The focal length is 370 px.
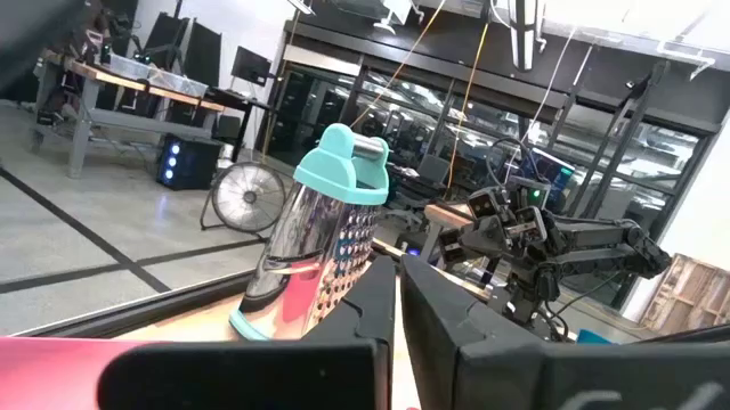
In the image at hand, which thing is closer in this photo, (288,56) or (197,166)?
(197,166)

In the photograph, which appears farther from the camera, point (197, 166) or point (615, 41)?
point (615, 41)

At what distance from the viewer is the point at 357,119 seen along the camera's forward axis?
5010 millimetres

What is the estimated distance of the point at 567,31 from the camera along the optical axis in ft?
14.033

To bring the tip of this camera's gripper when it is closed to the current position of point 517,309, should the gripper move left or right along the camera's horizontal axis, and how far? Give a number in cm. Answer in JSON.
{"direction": "right", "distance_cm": 28.3}

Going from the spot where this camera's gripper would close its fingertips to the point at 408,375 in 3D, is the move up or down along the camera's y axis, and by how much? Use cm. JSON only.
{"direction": "down", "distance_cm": 18.8}

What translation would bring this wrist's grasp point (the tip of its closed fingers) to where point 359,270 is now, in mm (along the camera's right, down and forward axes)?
(-19, 54, 329)

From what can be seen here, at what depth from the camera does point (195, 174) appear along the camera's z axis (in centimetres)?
355.9

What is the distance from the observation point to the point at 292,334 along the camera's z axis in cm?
38.9

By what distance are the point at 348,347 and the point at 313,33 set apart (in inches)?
225.99

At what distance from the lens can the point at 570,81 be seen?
14.113 feet

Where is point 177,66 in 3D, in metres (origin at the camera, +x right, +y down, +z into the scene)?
(-1.720, -1.291, 3.316)

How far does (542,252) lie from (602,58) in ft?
15.129

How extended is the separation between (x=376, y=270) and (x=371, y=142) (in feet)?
1.151

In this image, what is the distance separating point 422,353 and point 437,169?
4715 millimetres

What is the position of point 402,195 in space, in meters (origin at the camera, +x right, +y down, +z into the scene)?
(0.444, -0.180, 4.790)

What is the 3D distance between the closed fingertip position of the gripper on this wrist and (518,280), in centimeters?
69.6

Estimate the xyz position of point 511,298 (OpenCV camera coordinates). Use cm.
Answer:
(28.8, 18.0, 73.8)

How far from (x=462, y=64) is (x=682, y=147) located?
104.06 inches

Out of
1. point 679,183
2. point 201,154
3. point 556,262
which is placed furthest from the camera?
point 679,183

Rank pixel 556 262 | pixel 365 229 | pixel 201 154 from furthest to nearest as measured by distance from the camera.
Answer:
pixel 201 154, pixel 556 262, pixel 365 229

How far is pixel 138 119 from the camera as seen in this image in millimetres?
3269

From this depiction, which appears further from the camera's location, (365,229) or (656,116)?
(656,116)

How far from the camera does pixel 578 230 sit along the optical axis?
70.3 centimetres

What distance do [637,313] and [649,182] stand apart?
1537mm

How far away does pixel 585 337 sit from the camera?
2.176ft

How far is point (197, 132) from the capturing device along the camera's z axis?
375.4 cm
